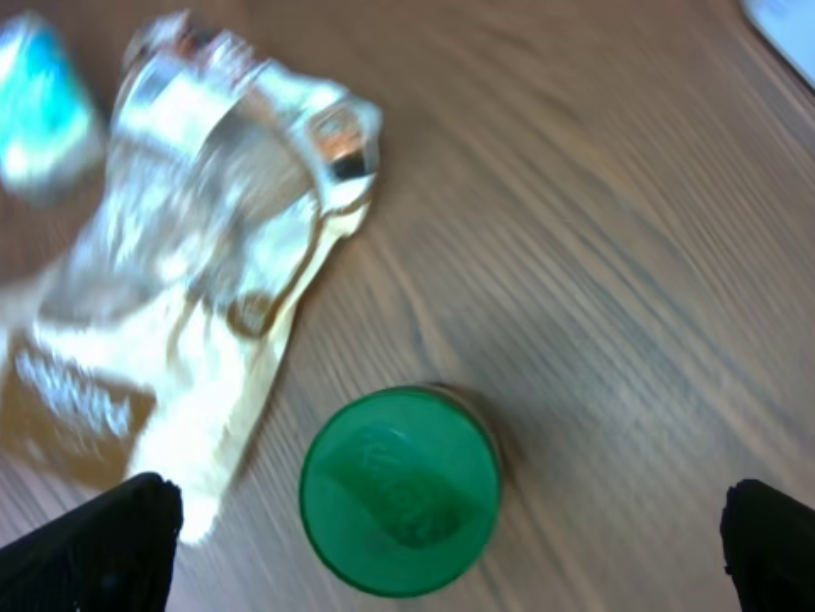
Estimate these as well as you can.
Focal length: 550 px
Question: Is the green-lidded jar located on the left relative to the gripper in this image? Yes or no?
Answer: Yes.

